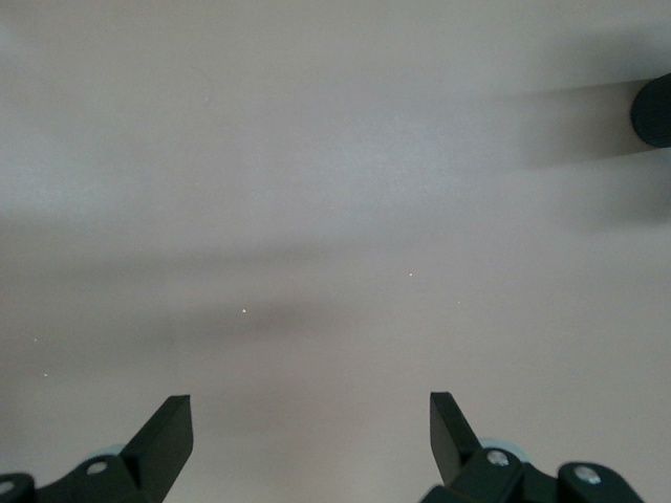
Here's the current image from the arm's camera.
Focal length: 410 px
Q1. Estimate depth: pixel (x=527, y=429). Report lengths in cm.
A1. Maybe 59.8 cm.

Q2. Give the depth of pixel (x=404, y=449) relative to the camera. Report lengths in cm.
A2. 60.2 cm, roughly.

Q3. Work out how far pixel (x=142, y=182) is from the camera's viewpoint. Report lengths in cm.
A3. The camera is 55.6 cm from pixel (x=142, y=182).

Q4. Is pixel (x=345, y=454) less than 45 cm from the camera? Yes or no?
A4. No

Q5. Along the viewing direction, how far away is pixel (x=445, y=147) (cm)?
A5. Looks like 54.8 cm.

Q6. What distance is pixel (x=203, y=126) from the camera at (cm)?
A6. It's 54.7 cm away.

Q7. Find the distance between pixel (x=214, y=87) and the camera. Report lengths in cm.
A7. It's about 54.1 cm away.

